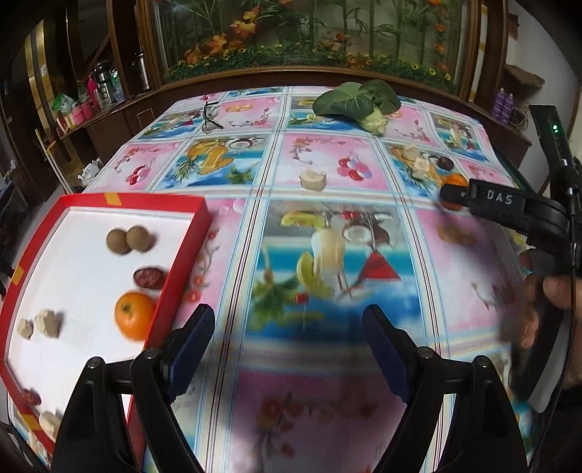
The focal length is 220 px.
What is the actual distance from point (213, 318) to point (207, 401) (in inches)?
2.12

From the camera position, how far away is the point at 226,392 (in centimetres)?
10.7

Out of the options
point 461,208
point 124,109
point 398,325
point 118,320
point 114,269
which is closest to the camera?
point 118,320

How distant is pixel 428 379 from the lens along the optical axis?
0.178 ft

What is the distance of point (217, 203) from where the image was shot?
0.201 meters

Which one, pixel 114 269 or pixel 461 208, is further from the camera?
pixel 461 208

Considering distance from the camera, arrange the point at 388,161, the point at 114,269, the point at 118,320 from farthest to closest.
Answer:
the point at 388,161
the point at 114,269
the point at 118,320

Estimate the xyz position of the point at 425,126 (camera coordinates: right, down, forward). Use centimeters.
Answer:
(25.7, -22.6, 31.9)

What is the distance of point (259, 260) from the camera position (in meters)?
0.163

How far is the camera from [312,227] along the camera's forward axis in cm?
18.0

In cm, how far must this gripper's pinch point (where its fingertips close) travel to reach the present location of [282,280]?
2.5

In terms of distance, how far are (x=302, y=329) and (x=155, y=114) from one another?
1.406 m

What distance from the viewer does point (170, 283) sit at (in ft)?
0.409

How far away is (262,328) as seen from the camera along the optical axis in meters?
0.132

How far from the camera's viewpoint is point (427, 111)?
328 millimetres

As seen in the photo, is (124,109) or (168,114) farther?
(124,109)

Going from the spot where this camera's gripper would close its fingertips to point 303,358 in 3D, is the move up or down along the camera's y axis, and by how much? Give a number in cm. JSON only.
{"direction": "down", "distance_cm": 3.1}

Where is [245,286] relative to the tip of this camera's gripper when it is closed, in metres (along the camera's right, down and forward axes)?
(-0.029, -0.008, 0.020)

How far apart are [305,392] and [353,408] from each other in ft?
0.100

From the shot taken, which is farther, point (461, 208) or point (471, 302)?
point (461, 208)

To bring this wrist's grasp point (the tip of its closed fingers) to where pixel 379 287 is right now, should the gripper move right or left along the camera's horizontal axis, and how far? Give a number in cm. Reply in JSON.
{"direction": "right", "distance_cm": 6.3}

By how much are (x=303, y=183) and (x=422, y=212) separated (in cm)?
12.0

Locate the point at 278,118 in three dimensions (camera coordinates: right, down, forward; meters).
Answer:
(-0.017, -0.211, 0.328)

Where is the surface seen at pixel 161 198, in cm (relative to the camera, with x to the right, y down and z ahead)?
(-11.2, -4.2, 17.2)

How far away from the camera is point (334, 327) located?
131mm

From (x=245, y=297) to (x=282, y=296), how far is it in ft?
0.081

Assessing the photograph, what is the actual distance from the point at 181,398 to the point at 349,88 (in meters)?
0.420
